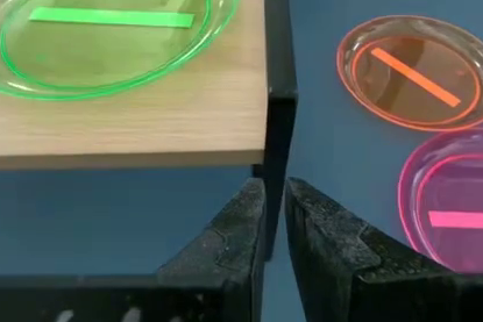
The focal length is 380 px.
[INFO] fingertips to the glossy translucent green plastic plate at (90, 24) along approach axis: 121 millimeters
[INFO] pre-approach end effector alignment for the glossy translucent green plastic plate at (90, 24): Left by 97 millimeters, up by 41 millimeters
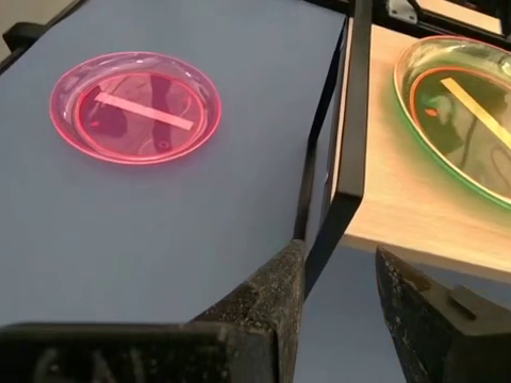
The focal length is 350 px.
[INFO] fingertips to the green plate at (508, 121) along approach axis: 145 millimeters
[INFO] pre-approach end effector alignment for the green plate at (508, 121): Right by 133 millimeters, up by 19 millimeters
